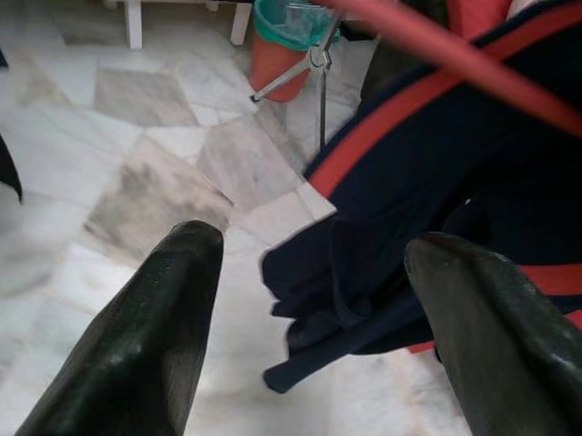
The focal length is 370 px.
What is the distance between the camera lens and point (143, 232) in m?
0.871

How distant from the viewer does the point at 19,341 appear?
67.7 cm

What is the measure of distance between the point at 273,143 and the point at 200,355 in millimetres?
1143

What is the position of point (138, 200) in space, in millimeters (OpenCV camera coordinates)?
(-396, -40, 915)

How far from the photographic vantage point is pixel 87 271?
788 mm

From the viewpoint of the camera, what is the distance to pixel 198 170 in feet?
3.368

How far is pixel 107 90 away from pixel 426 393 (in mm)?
1211

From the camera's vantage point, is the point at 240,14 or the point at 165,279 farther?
the point at 240,14

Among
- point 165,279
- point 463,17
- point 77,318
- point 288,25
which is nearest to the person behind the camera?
point 165,279

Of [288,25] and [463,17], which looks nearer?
[463,17]

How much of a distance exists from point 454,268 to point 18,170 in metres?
1.052

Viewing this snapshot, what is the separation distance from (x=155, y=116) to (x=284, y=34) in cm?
45.4

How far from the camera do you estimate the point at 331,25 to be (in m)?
0.907

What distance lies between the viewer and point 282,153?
1.169 meters

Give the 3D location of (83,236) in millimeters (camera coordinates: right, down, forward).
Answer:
(-484, 47, 825)

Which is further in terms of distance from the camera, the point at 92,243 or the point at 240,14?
the point at 240,14

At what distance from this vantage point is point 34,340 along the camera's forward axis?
0.685 meters

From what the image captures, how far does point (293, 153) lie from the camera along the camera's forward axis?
1.189 meters

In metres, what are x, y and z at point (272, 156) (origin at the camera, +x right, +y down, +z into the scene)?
(-0.075, -0.187, 1.150)

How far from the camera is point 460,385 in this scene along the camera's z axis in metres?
0.074

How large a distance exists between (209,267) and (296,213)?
969 millimetres

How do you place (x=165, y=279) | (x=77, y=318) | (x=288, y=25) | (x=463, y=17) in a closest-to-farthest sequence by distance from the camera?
(x=165, y=279)
(x=77, y=318)
(x=463, y=17)
(x=288, y=25)

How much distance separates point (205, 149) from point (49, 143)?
1.292 feet
